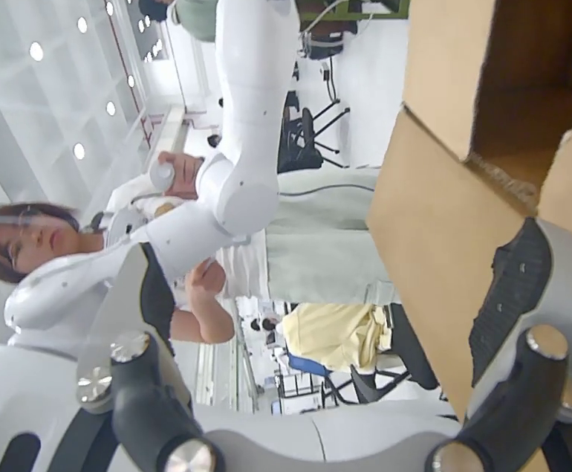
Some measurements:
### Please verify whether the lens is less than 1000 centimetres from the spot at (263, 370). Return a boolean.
true

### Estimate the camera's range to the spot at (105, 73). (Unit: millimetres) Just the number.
5879

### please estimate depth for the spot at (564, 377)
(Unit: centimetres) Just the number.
6

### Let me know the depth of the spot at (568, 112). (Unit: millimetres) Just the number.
227

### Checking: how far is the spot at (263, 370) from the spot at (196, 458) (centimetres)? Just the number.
546

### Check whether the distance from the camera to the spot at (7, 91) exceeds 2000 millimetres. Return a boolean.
true

